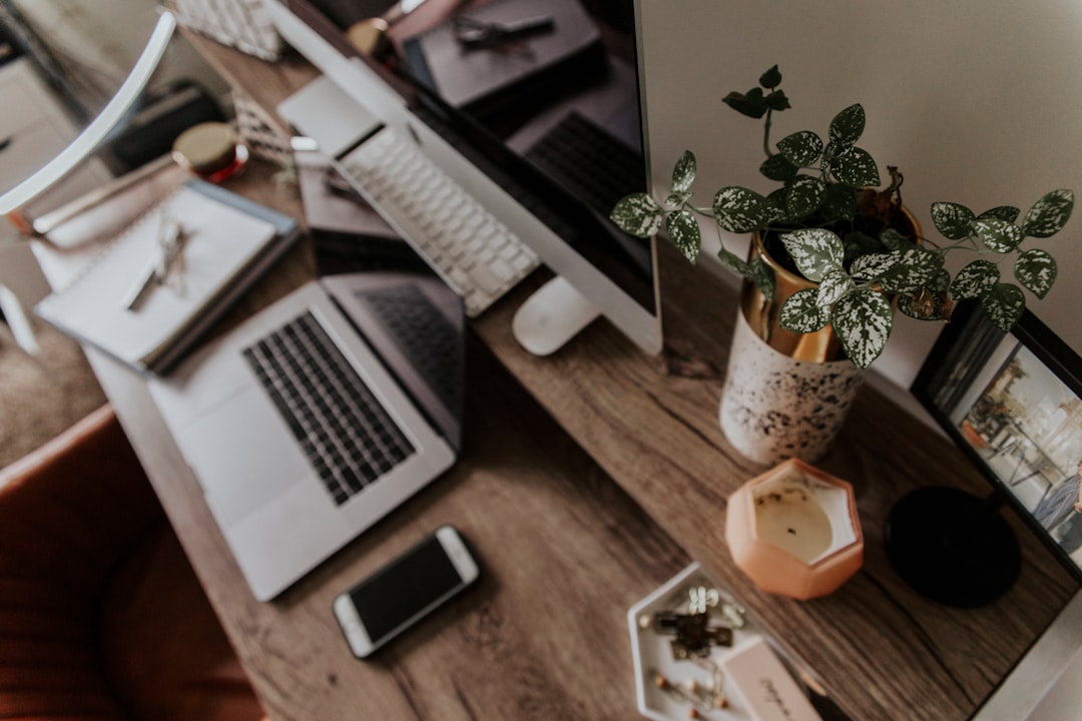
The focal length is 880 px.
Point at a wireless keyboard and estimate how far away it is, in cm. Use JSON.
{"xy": [438, 218], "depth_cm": 88.8}
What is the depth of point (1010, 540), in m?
0.637
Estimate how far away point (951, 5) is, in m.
0.524
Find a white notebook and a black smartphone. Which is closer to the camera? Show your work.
White notebook: pixel (187, 283), depth ≈ 99.7 cm
Black smartphone: pixel (405, 590), depth ≈ 80.8 cm
Compare the depths: 80.8 < 99.7
Answer: black smartphone
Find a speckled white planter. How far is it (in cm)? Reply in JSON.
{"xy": [782, 400], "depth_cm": 61.5}
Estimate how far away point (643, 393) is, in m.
0.756
